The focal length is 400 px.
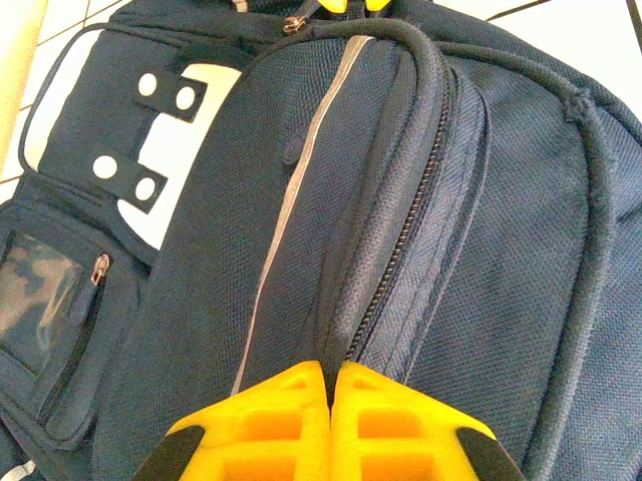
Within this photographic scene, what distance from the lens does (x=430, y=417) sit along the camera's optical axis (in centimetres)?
6.8

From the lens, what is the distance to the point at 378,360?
4.01 inches

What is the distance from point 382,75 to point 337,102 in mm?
17

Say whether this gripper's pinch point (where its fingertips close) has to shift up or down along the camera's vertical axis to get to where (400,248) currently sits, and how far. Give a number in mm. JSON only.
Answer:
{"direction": "up", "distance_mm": 33}

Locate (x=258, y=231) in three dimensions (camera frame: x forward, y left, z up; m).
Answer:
(0.157, 0.024, 0.004)

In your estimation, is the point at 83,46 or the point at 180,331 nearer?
the point at 180,331

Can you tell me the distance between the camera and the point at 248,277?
0.514 ft

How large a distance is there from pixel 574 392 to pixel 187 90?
0.771 ft

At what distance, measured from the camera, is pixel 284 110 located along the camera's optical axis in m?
0.160

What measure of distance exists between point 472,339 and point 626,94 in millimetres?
179

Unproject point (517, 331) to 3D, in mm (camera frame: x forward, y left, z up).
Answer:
(99, -50, -22)

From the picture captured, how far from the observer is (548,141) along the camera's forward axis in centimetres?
11.0

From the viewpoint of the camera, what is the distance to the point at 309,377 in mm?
83

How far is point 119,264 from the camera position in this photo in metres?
0.233

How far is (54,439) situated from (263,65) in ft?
0.769

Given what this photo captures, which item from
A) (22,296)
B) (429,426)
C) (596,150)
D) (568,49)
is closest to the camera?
(429,426)

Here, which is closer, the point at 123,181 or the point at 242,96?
the point at 242,96

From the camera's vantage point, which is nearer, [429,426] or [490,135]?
[429,426]

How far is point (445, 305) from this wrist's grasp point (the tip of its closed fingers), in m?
0.040

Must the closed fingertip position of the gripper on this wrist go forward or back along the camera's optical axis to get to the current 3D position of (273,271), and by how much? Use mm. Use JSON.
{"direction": "forward", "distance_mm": 39}

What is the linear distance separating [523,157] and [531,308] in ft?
0.139

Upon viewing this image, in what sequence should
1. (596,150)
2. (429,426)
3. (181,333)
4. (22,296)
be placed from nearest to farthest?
(429,426)
(596,150)
(181,333)
(22,296)

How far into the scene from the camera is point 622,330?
0.106 m

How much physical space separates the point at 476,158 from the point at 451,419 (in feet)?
0.244

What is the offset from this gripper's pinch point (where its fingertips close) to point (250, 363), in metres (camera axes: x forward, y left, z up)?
(0.040, 0.025, -0.006)

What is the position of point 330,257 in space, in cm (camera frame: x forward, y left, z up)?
(11.7, -0.3, -0.4)

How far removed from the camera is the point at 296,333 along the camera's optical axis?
0.121 metres
